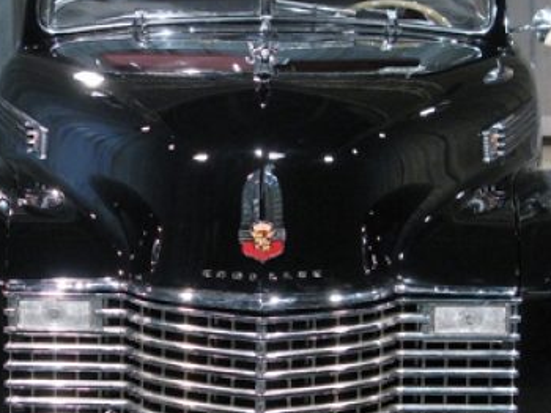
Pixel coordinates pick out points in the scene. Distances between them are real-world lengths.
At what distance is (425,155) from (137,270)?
0.63 m

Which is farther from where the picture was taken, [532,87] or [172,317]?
[532,87]

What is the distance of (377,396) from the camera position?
2.65m

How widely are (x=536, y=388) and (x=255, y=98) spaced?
777 millimetres

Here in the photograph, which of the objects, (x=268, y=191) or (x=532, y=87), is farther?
(x=532, y=87)

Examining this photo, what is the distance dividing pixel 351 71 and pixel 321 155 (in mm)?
443

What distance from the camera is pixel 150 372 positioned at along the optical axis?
8.73 ft

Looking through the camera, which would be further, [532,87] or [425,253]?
[532,87]

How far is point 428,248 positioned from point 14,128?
104 centimetres

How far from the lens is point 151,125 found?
2910 millimetres

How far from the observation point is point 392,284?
8.77 ft

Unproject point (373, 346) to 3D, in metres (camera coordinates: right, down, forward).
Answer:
(0.18, 0.25, 2.64)

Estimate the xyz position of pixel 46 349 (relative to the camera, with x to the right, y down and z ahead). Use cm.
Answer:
(-42, 26, 269)

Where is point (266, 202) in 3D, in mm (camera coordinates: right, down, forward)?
(-16, -7, 2675)

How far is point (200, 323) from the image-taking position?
2.62m

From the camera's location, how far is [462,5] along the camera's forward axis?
13.4 ft

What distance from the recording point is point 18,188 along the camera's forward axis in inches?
119

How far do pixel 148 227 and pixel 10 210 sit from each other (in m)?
0.30

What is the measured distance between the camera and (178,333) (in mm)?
2631

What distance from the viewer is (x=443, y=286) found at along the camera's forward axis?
268 cm

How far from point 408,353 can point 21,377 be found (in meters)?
0.71
